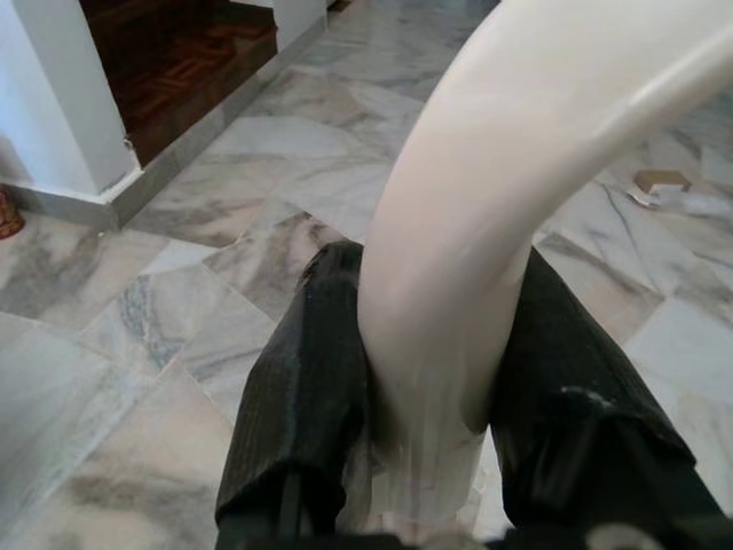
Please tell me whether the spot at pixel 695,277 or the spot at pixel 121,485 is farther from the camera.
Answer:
spot at pixel 695,277
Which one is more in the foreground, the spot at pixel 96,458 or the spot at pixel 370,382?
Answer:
spot at pixel 370,382
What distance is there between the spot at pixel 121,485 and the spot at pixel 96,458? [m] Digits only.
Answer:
0.070
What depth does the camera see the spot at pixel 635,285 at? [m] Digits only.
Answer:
1.086
